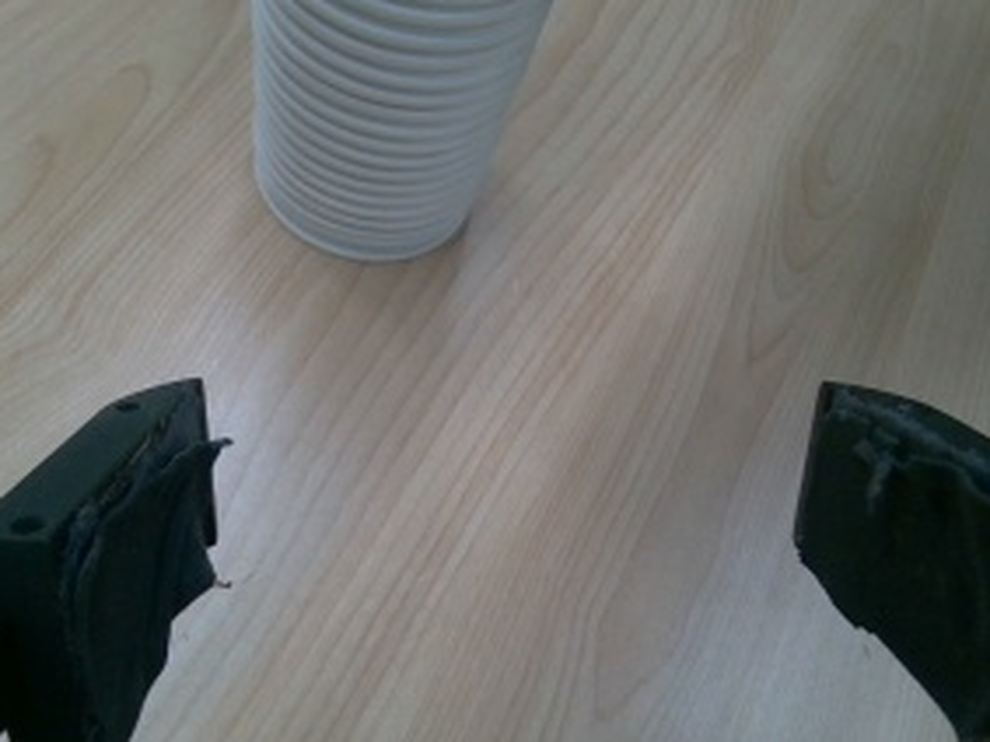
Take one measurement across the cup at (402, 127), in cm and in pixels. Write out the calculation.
Physical size ~ 6.7 cm
Opposite edges: (257, 127), (501, 127)
Size in pixels = 501 - 257 = 244 px
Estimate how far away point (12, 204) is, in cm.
22.0
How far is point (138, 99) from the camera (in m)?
0.244
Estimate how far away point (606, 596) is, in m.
0.208
